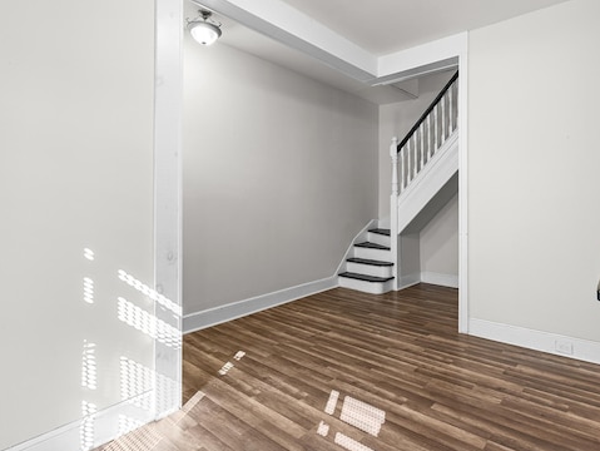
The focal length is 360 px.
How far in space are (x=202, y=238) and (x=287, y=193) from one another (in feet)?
4.17

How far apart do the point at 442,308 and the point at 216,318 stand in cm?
249

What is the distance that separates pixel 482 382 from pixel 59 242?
2626 mm

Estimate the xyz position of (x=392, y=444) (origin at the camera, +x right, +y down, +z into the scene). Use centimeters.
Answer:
(47, 110, 180)

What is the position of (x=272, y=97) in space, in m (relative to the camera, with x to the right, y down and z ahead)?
(-0.31, -1.53, 4.29)

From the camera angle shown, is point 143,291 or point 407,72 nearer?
point 143,291

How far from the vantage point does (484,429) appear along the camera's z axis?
188cm

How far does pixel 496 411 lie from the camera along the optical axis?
2027 mm

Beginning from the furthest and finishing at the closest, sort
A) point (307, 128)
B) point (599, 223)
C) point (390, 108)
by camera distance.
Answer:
point (390, 108), point (307, 128), point (599, 223)

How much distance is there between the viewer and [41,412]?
1791mm

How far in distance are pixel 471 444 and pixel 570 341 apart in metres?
1.56

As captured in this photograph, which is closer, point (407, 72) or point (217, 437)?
point (217, 437)

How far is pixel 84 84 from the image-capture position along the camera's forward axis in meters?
1.86

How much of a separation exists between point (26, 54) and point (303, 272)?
3.57 metres

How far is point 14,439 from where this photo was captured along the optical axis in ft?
5.64

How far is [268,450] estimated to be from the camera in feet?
5.97

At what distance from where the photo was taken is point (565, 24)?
8.61ft

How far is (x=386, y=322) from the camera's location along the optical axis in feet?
11.8

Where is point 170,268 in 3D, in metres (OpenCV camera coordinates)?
(-0.75, 0.25, 2.19)

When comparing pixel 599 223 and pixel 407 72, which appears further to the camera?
pixel 407 72

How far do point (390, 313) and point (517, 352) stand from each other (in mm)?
1329

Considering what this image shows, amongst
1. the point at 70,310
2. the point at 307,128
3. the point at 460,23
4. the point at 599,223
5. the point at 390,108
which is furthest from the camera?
the point at 390,108

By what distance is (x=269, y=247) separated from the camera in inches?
171
